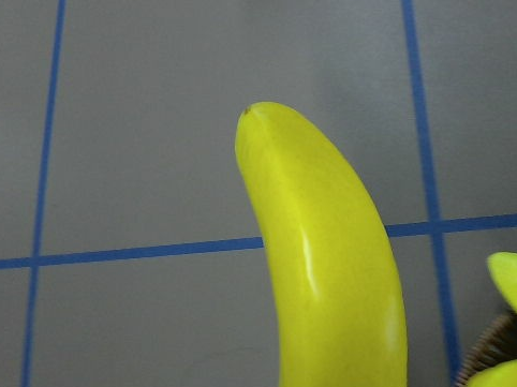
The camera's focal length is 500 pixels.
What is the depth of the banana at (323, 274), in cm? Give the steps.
Real size ≈ 4.0 cm
Endpoints: (272, 282), (395, 263)
Size in pixels = √((395 - 272)² + (282 - 263)²) = 124 px
Depth = focal length · real size / size in pixels = 500 · 4.0 / 124 = 16.1 cm
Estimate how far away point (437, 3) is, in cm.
45.1
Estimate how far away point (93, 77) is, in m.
0.548
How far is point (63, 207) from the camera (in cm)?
51.6
